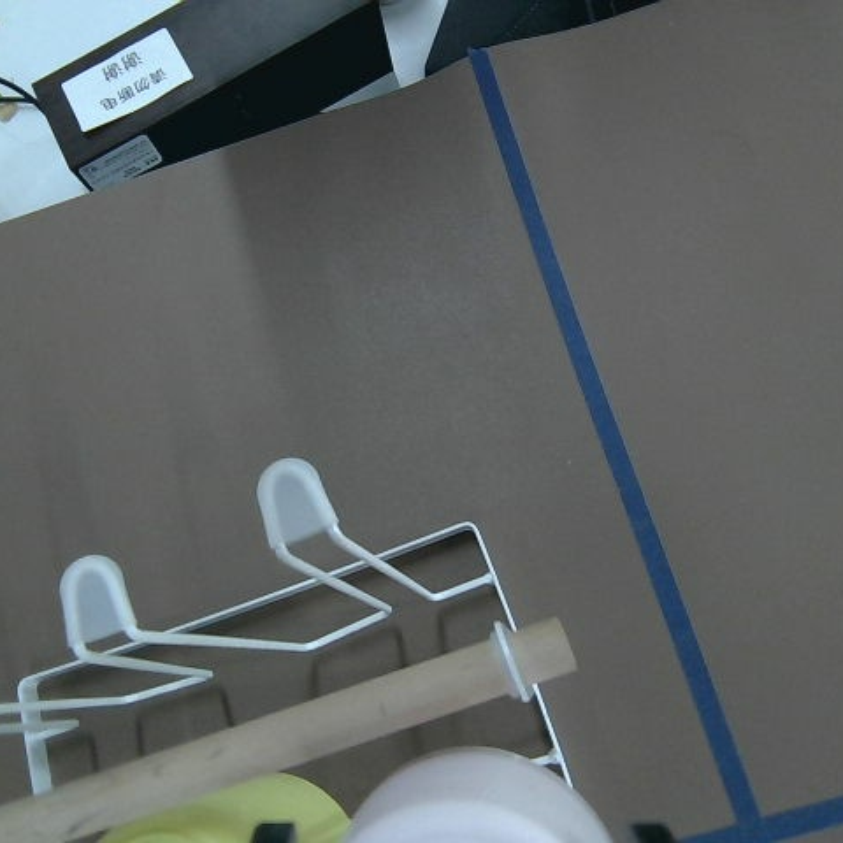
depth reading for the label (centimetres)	53
